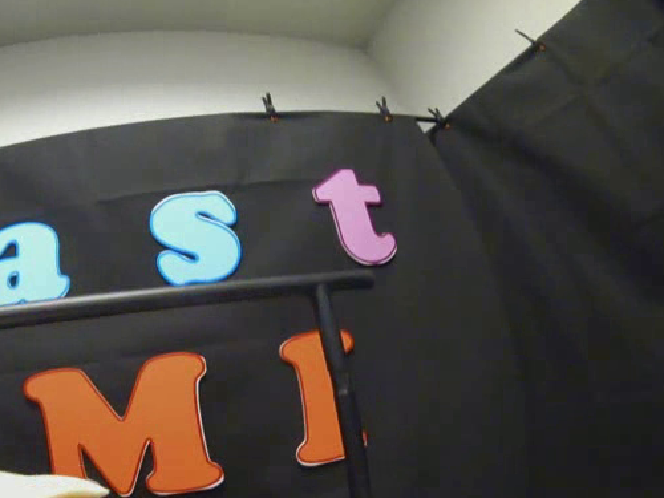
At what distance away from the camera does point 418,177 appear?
1305 millimetres

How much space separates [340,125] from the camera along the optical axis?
4.318 feet

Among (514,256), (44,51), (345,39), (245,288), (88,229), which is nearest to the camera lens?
(245,288)

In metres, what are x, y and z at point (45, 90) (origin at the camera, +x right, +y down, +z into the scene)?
(-1.268, -0.990, 1.645)

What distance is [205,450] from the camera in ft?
2.354

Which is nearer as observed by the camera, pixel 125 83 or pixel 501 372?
pixel 501 372

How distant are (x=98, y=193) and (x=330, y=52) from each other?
87.71 inches

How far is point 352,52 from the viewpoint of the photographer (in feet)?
8.850

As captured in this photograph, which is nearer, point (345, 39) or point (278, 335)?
point (278, 335)

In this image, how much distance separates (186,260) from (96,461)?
1.728ft

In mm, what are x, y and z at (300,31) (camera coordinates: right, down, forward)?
(-33, -1694, 2591)

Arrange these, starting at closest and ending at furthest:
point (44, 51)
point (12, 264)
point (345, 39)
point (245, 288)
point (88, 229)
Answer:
point (245, 288)
point (12, 264)
point (88, 229)
point (44, 51)
point (345, 39)

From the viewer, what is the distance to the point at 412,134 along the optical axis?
1.407 m

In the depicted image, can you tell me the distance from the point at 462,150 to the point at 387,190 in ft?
1.400

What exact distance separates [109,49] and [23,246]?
1.818 m

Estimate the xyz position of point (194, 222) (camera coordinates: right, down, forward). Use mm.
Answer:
(-313, -74, 954)

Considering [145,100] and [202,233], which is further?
[145,100]

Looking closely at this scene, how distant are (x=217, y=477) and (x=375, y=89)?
2.513 meters

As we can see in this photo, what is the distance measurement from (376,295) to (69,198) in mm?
794

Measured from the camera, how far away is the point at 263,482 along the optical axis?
0.738m

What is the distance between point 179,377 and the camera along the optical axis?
765mm

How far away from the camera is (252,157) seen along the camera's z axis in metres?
1.127

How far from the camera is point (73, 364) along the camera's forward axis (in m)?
0.699
